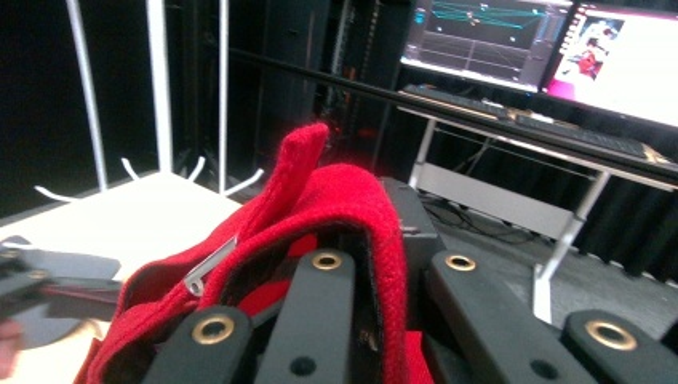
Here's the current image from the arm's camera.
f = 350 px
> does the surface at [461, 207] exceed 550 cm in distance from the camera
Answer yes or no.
no
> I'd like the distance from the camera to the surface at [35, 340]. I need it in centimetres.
39.6
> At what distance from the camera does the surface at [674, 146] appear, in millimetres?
1534
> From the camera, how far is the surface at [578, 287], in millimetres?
1715
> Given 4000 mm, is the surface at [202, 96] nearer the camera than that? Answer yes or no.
yes
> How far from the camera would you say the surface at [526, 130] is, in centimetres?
102.8
